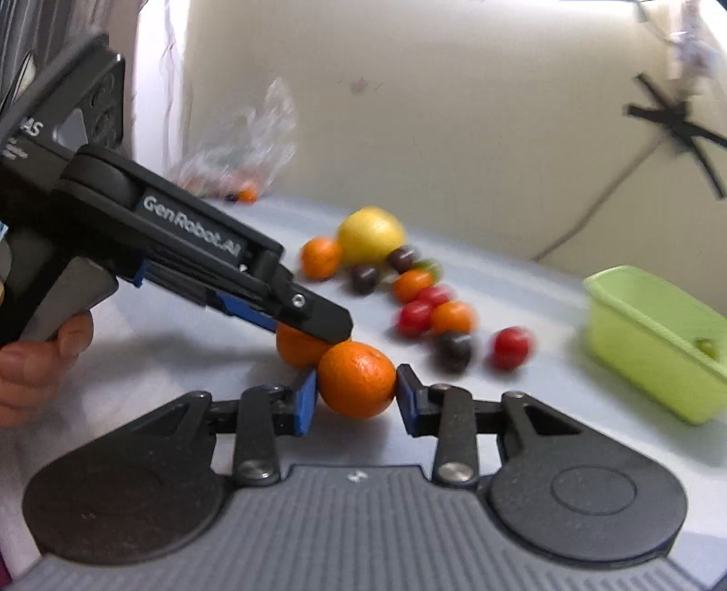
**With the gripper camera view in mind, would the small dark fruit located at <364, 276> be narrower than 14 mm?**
no

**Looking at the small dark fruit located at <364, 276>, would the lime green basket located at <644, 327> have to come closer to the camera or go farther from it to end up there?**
farther

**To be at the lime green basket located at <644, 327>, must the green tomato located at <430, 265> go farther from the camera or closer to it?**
closer

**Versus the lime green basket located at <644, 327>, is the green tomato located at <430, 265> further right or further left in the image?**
left

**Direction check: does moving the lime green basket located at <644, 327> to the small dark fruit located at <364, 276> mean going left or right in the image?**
left

